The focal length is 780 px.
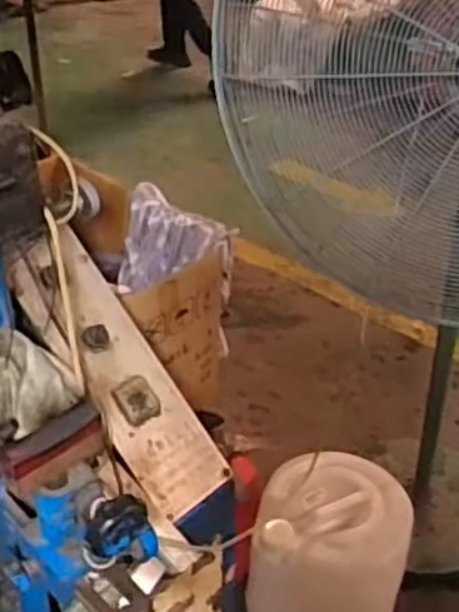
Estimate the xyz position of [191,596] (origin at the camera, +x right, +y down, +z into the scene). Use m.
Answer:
(-0.053, 0.427, 1.149)

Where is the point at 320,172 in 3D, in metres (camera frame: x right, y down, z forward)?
(0.135, -0.195, 1.130)

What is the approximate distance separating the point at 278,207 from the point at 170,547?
518 millimetres

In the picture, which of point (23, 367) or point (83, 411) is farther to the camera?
point (23, 367)

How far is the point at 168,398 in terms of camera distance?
111.2 centimetres

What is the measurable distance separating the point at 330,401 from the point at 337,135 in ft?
3.87

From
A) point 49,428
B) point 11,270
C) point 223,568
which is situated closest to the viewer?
point 49,428

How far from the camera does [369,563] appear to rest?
58.49 inches

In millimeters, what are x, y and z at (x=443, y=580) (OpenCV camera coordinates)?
(477, 612, 1683)

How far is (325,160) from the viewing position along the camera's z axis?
3.688ft

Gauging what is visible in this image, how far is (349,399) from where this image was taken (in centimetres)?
214.8

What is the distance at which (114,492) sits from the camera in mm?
959

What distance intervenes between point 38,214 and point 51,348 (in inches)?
9.14

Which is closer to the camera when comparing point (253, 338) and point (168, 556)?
point (168, 556)

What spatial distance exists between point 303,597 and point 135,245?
753 mm

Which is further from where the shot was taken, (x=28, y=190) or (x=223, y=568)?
(x=223, y=568)

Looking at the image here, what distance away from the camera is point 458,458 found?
6.571ft

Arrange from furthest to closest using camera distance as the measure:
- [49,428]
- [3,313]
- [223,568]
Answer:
[223,568] → [3,313] → [49,428]

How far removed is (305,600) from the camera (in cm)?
148.5

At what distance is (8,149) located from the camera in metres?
0.81

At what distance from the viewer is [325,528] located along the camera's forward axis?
4.877 feet

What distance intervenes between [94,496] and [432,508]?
4.096ft

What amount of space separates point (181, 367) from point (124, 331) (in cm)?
44.8
